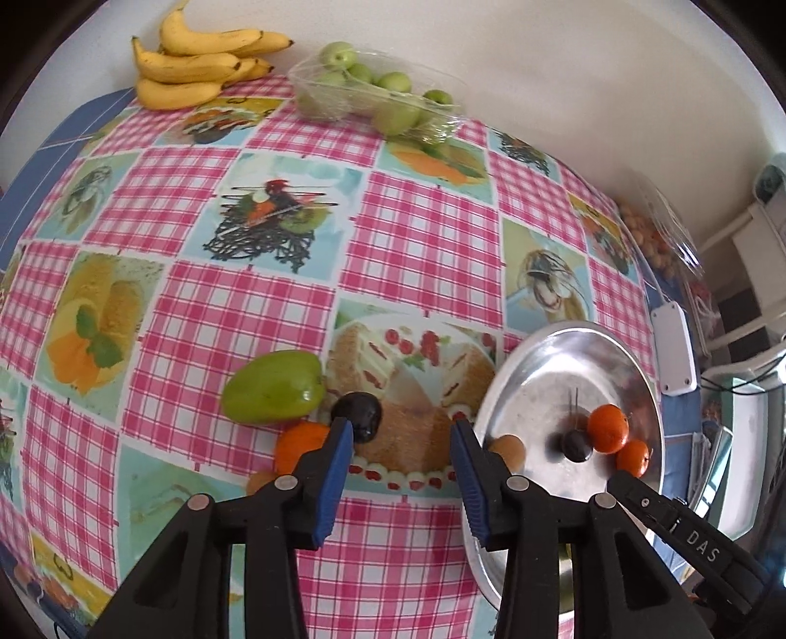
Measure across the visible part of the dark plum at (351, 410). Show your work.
Actual span ≈ 2.7 cm
Edges: (337, 401), (378, 428)
Span in pixels = √((378 − 337)² + (428 − 401)²) = 49 px
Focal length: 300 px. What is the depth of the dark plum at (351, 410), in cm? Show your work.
Distance from the camera = focal length × actual span ÷ span in pixels = 300 × 2.7 ÷ 49 = 16.5 cm
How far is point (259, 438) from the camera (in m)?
0.15
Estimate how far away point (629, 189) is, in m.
0.35
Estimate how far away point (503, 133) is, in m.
0.33
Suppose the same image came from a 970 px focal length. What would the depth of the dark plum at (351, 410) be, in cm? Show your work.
Distance from the camera = focal length × actual span ÷ span in pixels = 970 × 2.7 ÷ 49 = 53.4 cm
